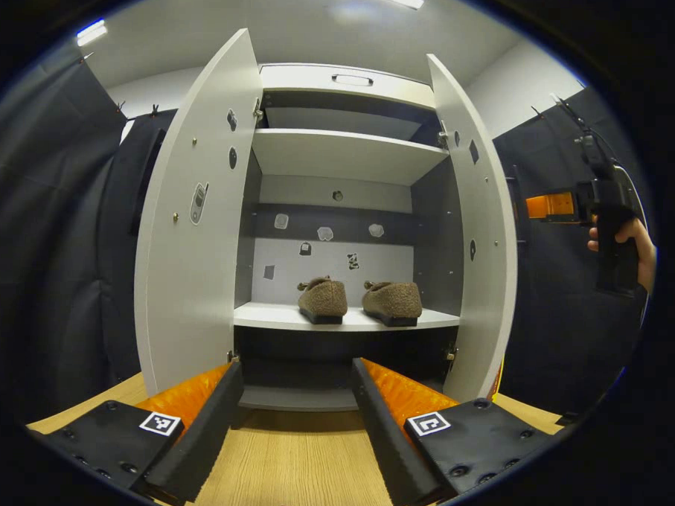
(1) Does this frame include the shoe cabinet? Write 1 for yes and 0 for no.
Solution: 1
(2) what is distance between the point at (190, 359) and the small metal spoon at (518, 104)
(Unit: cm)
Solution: small metal spoon not found
